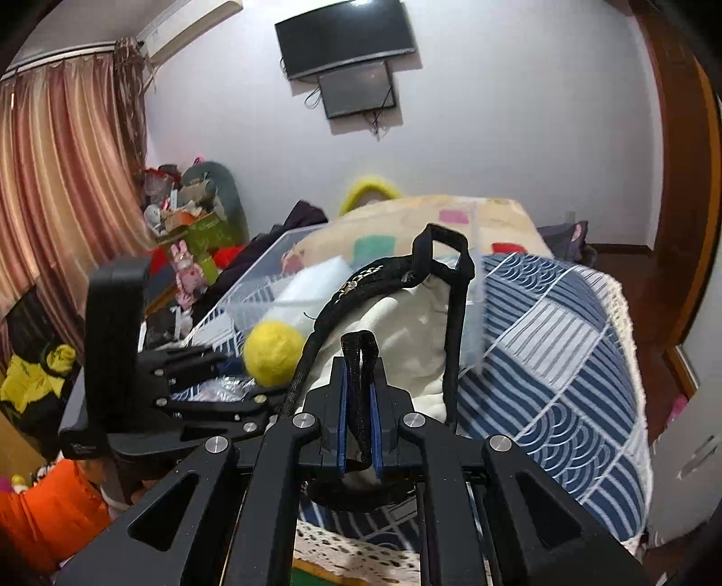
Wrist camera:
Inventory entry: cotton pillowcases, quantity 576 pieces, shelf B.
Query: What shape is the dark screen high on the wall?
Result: The screen is rectangular.
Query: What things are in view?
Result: Gripper, bed, curtains, clear bin, yellow ball, wall screen, pink toy, white and black cloth.
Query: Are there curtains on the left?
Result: Yes, striped curtains hang on the left.
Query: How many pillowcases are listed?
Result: 576 pieces
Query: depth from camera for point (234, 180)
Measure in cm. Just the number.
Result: 169.4
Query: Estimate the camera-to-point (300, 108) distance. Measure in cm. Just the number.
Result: 134.7
